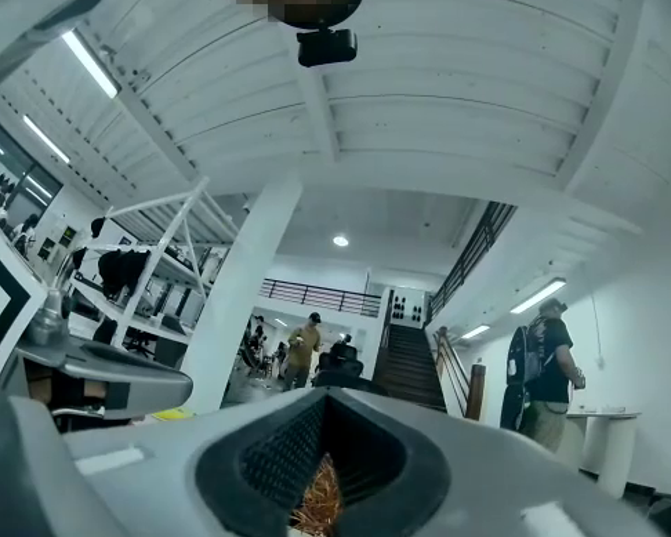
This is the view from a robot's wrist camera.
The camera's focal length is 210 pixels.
For the point at (290, 123) versus the point at (206, 171), the deeper object is the point at (206, 171).
Between the point at (290, 123) and the point at (206, 171), the distance is 123 centimeters.
Comparing the point at (348, 384) with the point at (406, 180), the object at greater depth is the point at (406, 180).
From where the picture was taken, the point at (327, 152) is about 169 centimeters away.
The picture puts the point at (434, 130) at a depth of 142 centimeters.
In camera coordinates, the point at (323, 169) has a depth of 177 centimeters.
